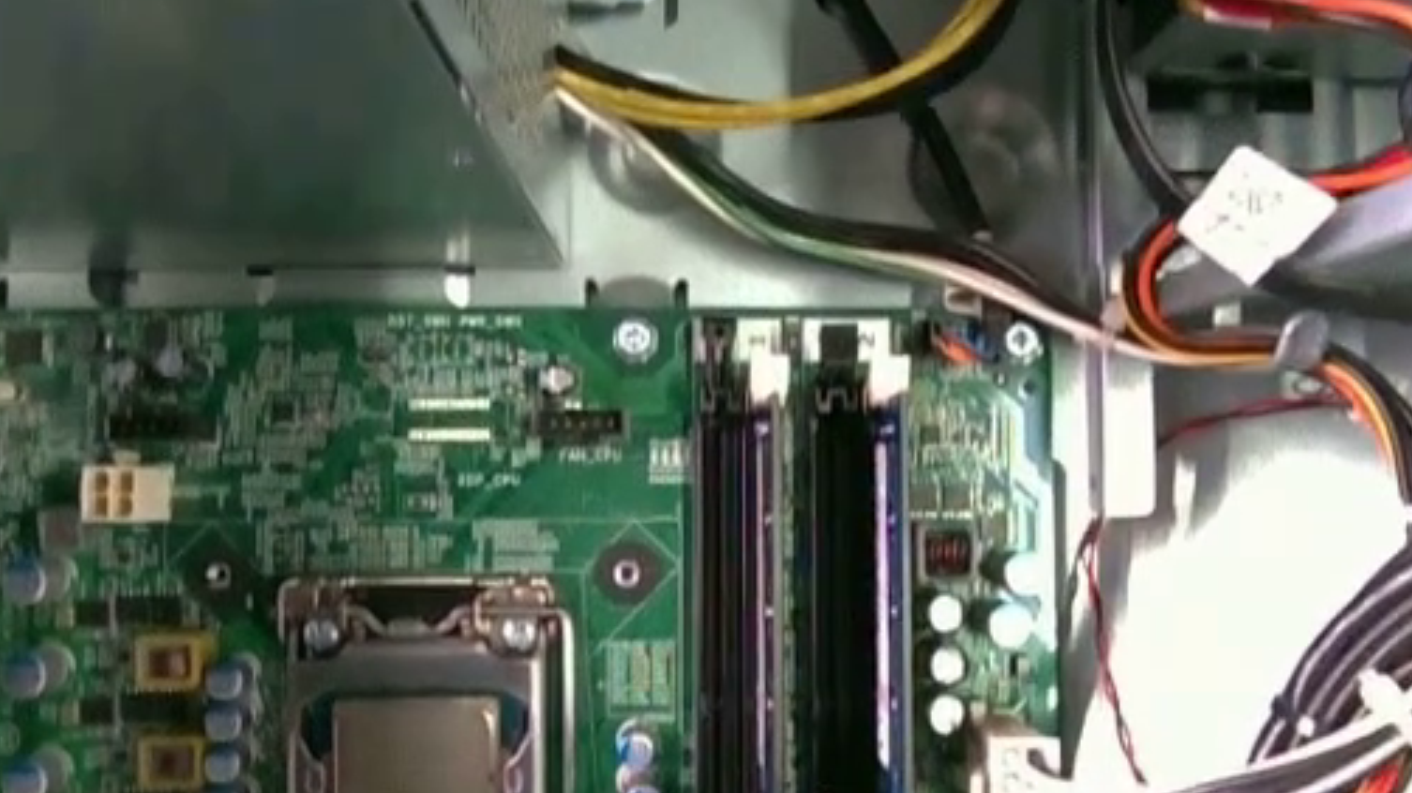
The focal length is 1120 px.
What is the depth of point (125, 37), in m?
0.101
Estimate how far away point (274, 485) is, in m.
0.206
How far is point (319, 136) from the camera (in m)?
0.132
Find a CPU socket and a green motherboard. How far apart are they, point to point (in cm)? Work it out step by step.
CPU socket: at (414, 676), depth ≈ 20.1 cm
Green motherboard: at (277, 653), depth ≈ 20.3 cm
Gap in the image plane ≈ 2.6 cm
Depth gap = 20.3 − 20.1 = 0.2 cm
Straight-line distance = √(gap in the image plane² + depth gap²) = √(2.6² + 0.2²) = 2.6 cm
